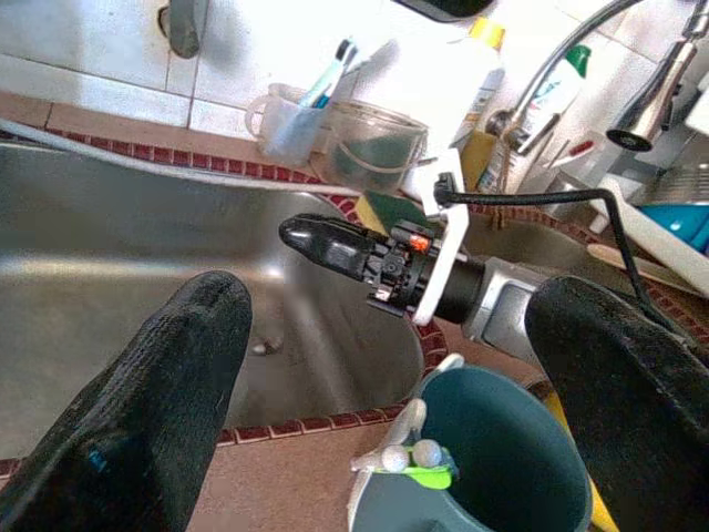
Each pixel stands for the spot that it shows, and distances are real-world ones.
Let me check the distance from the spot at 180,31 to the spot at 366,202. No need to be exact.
Roughly 242 millimetres.
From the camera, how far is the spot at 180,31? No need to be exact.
Roughly 403 millimetres.
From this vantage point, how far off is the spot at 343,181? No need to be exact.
Roughly 533 millimetres.
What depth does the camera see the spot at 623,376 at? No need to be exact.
Roughly 70 millimetres.
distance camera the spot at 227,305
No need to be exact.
Roughly 87 millimetres.
